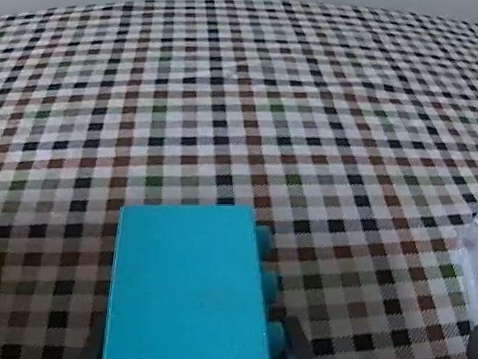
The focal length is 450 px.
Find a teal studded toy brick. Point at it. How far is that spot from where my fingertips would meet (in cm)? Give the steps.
Where the fingertips would meet: at (194, 332), depth ≈ 13.1 cm
Teal studded toy brick: at (190, 338), depth ≈ 9.8 cm
Forward = object depth - fingertip depth = 9.8 - 13.1 = -3.3 cm
Right of the fingertips ≈ -0.1 cm
Down from the fingertips ≈ -0.7 cm
Straight-line distance = √(forward² + right² + down²) = √((-3.3)² + (-0.1)² + (-0.7)²) = 3.4 cm
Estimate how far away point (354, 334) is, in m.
0.133
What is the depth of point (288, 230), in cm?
15.9
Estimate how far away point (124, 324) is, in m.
0.100
